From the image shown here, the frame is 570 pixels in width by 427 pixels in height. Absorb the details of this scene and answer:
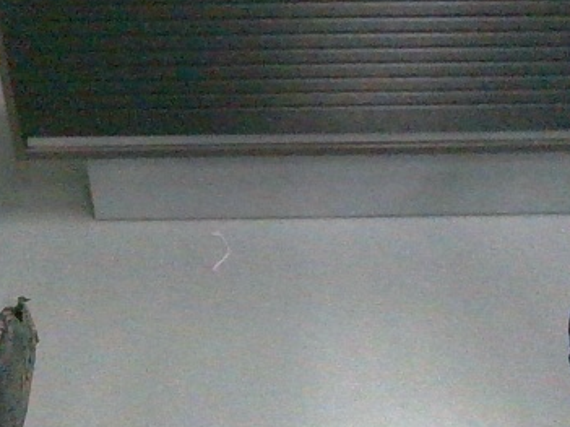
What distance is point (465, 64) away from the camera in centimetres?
94.1

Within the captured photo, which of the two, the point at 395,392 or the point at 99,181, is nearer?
the point at 395,392

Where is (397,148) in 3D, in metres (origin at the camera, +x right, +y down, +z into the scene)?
(0.168, -0.099, 1.000)

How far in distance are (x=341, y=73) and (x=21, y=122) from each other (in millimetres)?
470

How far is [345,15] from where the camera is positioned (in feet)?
2.917

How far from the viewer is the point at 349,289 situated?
0.931 metres

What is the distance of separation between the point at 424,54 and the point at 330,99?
0.476ft

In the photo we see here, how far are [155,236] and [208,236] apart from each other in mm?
84

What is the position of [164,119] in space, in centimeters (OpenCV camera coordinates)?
(-17.5, -13.8, 94.2)

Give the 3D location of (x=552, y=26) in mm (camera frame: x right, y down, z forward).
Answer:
(368, -259, 917)

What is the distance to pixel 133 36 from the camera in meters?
0.875

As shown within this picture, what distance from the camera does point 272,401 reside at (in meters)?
0.788

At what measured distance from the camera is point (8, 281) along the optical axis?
96.0 centimetres

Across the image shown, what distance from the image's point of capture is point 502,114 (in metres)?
0.981

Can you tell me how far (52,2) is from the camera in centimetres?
84.6

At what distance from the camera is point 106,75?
905 mm

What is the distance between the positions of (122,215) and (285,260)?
0.961ft

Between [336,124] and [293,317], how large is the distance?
292mm

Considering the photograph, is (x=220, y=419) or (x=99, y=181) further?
(x=99, y=181)

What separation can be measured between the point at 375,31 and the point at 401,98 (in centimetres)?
10.7
